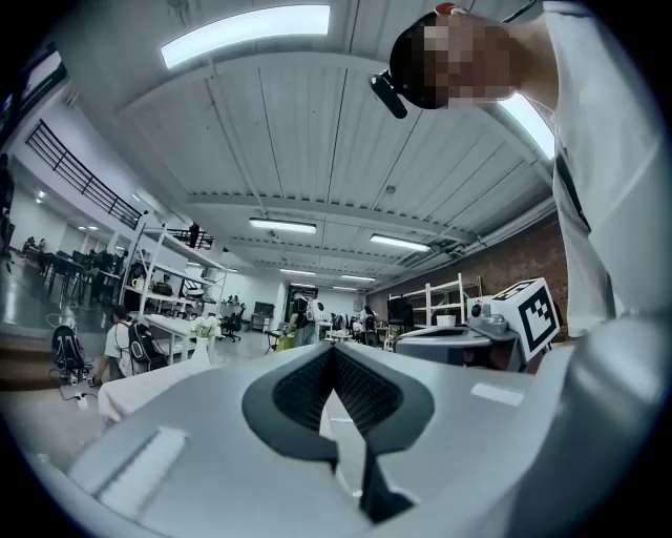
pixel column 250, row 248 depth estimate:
4.29 m
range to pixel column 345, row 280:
5.06 m
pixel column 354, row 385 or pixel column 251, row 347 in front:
pixel column 354, row 385
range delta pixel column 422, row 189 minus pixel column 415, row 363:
1.93 m
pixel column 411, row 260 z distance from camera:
4.01 m
